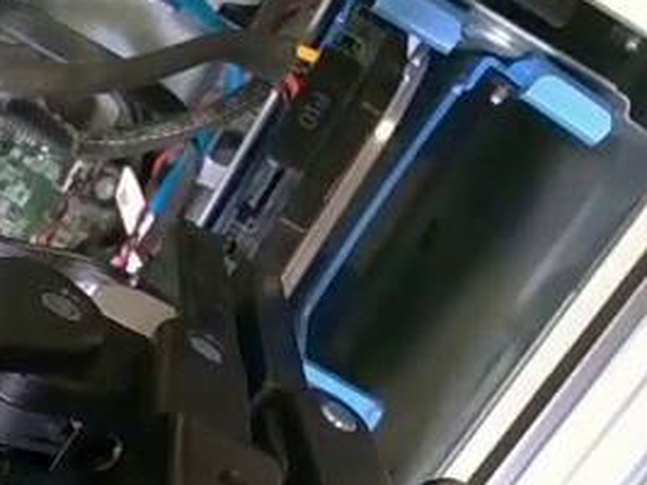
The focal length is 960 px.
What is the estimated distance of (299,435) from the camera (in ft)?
0.393

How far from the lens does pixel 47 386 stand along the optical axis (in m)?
0.101

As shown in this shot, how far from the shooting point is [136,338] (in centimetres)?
12.0

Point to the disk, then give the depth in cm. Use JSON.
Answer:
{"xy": [376, 141], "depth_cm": 19.5}

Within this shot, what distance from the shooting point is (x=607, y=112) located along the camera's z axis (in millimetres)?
181

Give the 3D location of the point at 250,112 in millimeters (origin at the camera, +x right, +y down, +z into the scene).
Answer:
(-16, -27, 203)

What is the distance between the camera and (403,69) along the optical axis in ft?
0.626

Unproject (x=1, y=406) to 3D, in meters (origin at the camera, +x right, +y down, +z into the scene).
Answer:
(-0.035, 0.018, 0.100)

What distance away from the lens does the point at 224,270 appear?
5.96 inches

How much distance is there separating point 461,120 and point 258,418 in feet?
0.714

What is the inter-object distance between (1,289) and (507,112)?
239 millimetres

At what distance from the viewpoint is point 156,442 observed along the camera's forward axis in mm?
95

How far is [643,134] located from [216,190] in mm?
81

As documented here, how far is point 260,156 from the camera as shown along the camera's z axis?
7.59 inches

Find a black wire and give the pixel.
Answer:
(76, 83)

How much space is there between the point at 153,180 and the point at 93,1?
0.295 feet
